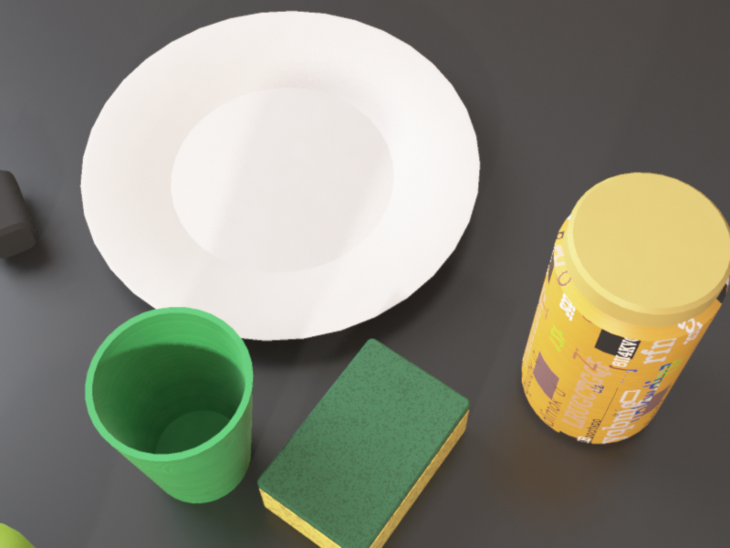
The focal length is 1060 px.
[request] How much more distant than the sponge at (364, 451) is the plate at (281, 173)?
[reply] Behind the sponge at (364, 451), at a greater camera distance, sits the plate at (281, 173), by 11.8 cm.
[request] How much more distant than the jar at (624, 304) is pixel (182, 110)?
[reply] Behind the jar at (624, 304), at a greater camera distance, sits pixel (182, 110), by 22.2 cm.
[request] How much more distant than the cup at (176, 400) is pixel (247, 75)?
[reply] Behind the cup at (176, 400), at a greater camera distance, sits pixel (247, 75), by 11.8 cm.
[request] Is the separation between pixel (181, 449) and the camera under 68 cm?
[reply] yep
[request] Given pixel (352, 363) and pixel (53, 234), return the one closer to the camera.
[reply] Between pixel (352, 363) and pixel (53, 234), the one more in the foreground is pixel (352, 363).
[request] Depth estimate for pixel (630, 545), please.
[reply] The image puts pixel (630, 545) at a depth of 52.0 cm.
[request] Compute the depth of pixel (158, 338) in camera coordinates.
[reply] The distance between the lens and pixel (158, 338) is 49.4 cm.
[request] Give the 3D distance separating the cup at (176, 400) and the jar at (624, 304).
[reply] The jar at (624, 304) lies at a distance from the cup at (176, 400) of about 23.7 cm.
